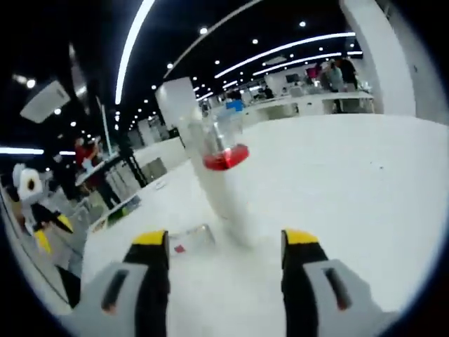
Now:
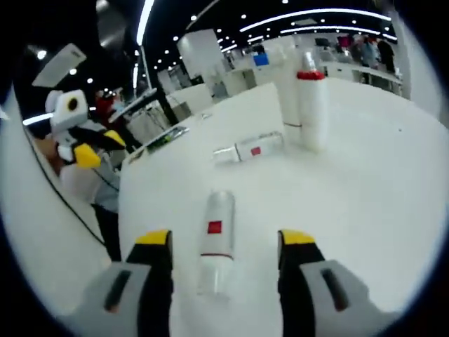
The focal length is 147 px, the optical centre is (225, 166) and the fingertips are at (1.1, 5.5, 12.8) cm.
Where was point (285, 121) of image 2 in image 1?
[215, 211]
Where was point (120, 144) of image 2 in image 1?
[70, 230]
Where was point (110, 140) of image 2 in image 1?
[62, 224]
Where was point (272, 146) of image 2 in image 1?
[198, 244]
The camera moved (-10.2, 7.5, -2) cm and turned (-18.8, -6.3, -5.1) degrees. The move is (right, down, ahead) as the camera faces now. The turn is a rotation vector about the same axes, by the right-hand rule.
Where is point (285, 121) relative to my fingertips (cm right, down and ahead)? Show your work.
Same point in image 1: (215, 211)
Lens distortion: too large to triangulate
Depth by eye ~ 24.4 cm
Right of the camera ~ 10.9 cm
Down from the camera ~ -8.2 cm
Offset = (right, down, depth) - fingertips = (10.9, -8.2, 24.4) - (1.1, 5.5, 12.8) = (9.8, -13.7, 11.6) cm
Between the fingers? no
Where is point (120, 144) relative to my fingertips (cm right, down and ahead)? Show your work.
Same point in image 1: (70, 230)
Lens distortion: too large to triangulate
Depth by eye ~ 18.2 cm
Right of the camera ~ -16.2 cm
Down from the camera ~ -3.3 cm
Offset = (right, down, depth) - fingertips = (-16.2, -3.3, 18.2) - (1.1, 5.5, 12.8) = (-17.3, -8.8, 5.4) cm
Between the fingers? no
